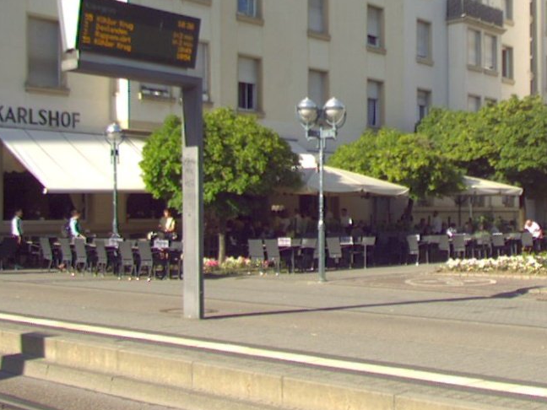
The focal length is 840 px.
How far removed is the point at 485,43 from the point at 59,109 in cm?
2523

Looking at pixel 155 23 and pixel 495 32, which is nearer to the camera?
pixel 155 23

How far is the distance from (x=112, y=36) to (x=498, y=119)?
2731cm

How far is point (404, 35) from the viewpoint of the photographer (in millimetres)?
39298

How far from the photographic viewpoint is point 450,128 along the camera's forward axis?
35.2 meters

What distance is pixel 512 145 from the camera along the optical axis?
32.7 m

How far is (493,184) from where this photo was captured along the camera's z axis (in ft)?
113

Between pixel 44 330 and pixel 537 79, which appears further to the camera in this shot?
pixel 537 79

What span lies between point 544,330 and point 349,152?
2024 centimetres

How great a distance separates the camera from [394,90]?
38637 millimetres

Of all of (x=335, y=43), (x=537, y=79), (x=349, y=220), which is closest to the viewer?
(x=349, y=220)

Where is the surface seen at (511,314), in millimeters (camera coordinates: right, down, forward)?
(3286, 1467, 11455)

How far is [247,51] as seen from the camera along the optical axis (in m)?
31.9

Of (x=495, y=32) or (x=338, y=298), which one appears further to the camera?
(x=495, y=32)

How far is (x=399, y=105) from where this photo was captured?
38.9m

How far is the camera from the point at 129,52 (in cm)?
934

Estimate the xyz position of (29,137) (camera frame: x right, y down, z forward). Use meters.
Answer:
(-7.01, -1.89, 24.86)

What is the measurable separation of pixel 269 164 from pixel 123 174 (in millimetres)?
5346

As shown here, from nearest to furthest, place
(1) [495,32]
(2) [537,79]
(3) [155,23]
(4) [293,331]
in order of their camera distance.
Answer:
(4) [293,331] → (3) [155,23] → (1) [495,32] → (2) [537,79]

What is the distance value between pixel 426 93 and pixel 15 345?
34.2 meters

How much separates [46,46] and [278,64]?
32.5 ft

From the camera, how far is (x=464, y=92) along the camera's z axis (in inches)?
1634

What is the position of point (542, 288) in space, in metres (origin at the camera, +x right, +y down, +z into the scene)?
(5.06, 1.53, 15.56)
